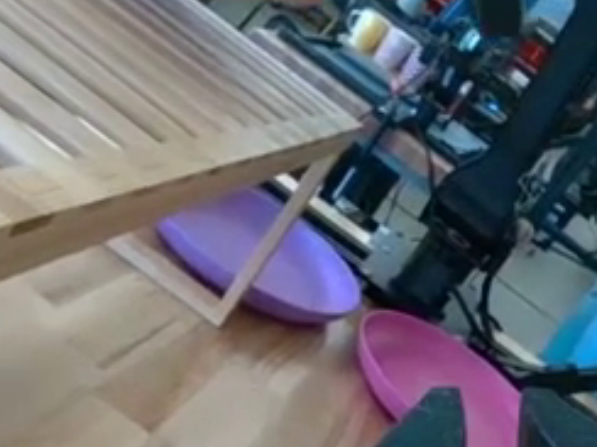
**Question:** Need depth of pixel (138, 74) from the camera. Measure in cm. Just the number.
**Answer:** 32.3

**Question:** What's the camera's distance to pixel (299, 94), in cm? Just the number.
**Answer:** 48.5

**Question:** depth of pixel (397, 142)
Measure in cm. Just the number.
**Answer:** 186.8

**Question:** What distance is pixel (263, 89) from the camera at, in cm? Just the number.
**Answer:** 43.6

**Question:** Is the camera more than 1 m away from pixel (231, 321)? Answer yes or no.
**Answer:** no

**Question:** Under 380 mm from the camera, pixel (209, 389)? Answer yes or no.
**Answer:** no

